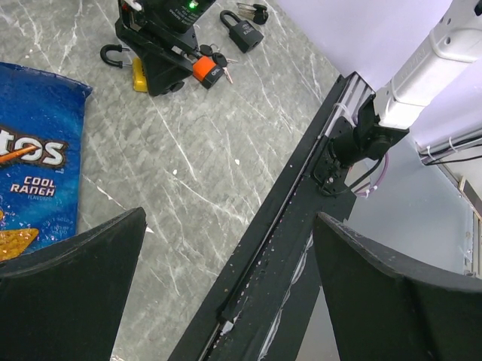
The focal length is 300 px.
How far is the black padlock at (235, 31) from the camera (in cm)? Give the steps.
Real span: about 4.9 cm
Edges: (229, 38), (247, 20)
Span in pixels = sqrt((247 - 229)^2 + (38 - 20)^2) = 25 px
Depth = focal length * real span / span in pixels = 300 * 4.9 / 25 = 58.8 cm
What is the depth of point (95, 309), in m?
0.10
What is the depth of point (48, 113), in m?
0.32
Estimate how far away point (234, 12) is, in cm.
59.2
